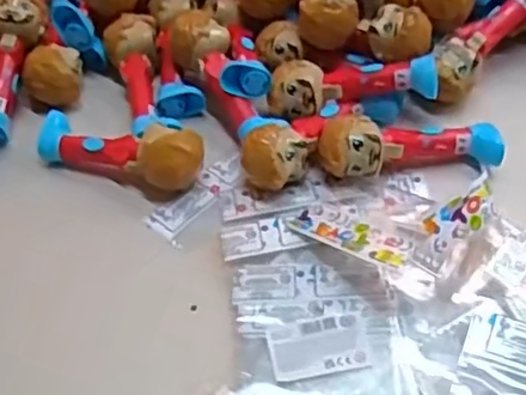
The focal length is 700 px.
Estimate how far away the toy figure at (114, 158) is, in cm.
50.5
